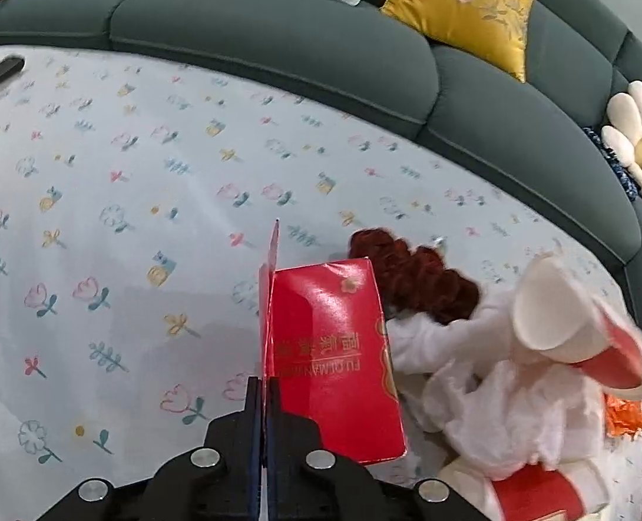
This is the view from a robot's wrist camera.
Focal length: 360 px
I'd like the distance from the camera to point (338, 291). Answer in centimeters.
Depth: 15.8 cm.
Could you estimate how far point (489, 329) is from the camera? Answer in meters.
Around 0.149 m.
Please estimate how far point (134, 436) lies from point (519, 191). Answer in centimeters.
My estimate is 79.2 cm.
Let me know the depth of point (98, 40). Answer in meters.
I'd estimate 0.584 m.
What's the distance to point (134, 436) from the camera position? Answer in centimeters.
I'd estimate 13.4 cm.
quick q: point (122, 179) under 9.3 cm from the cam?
no
